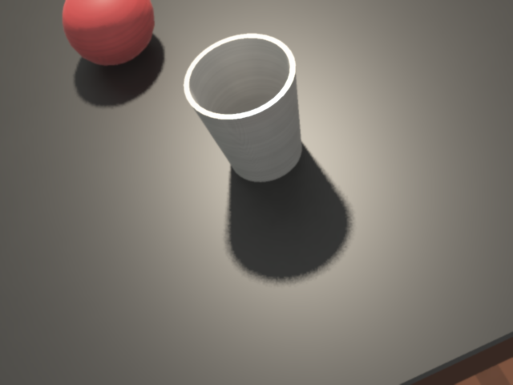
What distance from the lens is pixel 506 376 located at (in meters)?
1.219

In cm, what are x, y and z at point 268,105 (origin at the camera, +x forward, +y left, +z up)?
(61.5, -0.8, 5.3)

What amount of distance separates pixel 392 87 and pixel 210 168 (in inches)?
5.52

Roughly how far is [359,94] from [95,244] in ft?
0.695

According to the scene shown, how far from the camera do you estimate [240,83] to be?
681 millimetres

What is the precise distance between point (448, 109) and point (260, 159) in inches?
5.34

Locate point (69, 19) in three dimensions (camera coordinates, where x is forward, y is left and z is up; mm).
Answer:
(747, 139, 129)

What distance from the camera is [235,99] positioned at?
2.254ft

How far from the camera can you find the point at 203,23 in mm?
791

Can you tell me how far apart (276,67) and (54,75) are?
21.8cm

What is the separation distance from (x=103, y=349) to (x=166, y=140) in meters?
0.168

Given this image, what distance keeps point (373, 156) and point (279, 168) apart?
64mm

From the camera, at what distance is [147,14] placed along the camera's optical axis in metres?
0.754

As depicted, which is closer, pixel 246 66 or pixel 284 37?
pixel 246 66

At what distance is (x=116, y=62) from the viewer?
30.06 inches

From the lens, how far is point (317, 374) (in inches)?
23.09

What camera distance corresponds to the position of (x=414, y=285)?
0.607 meters

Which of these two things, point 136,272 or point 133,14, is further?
point 133,14

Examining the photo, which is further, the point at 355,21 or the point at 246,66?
the point at 355,21

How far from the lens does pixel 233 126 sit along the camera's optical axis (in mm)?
623

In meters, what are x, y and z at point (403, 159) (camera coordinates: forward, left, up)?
(0.667, -0.098, 0.022)
